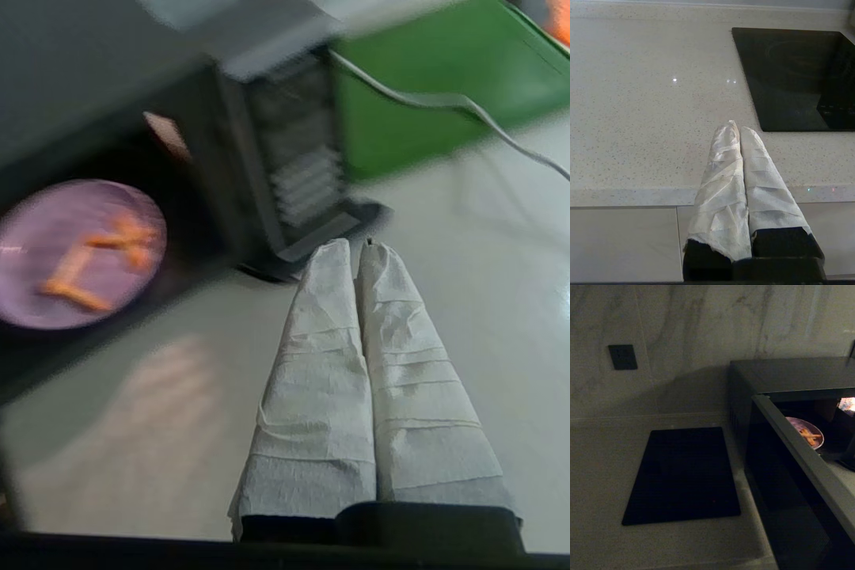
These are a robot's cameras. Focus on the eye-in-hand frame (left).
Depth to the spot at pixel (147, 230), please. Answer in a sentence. The range from the camera to the spot at pixel (147, 230) is 0.616 m.
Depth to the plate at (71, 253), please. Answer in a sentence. The range from the camera to the plate at (71, 253) is 0.604 m.
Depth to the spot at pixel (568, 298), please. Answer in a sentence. The range from the camera to the spot at pixel (568, 298) is 0.549 m.
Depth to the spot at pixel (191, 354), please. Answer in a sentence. The range from the camera to the spot at pixel (191, 354) is 0.589 m.
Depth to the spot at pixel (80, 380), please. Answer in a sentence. The range from the camera to the spot at pixel (80, 380) is 0.594 m.
